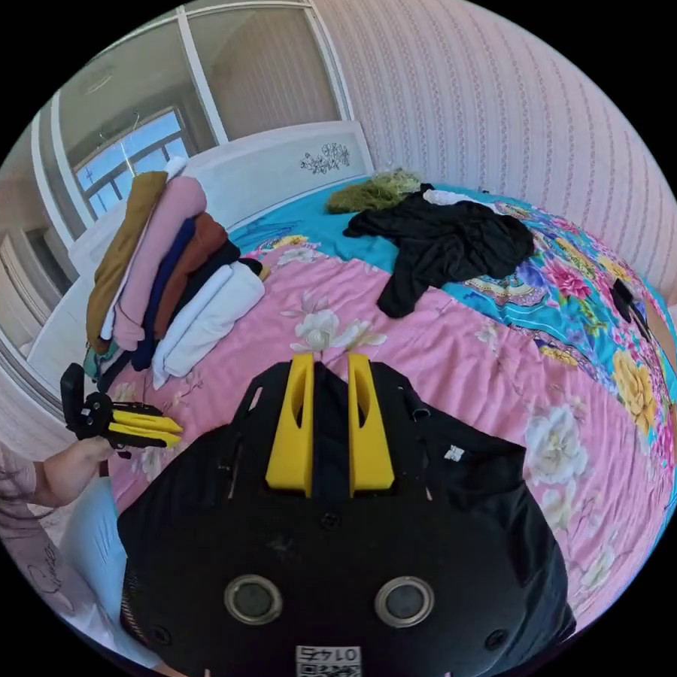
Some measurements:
How much distance separates the camera from point (x=174, y=233) (cm)?
=> 29 centimeters, roughly.
How far is point (x=208, y=265) from where the picture was taken (cm)?
=> Approximately 38 centimeters.
What is the distance between the camera and point (x=498, y=405) (cm)?
=> That's 22 centimeters.
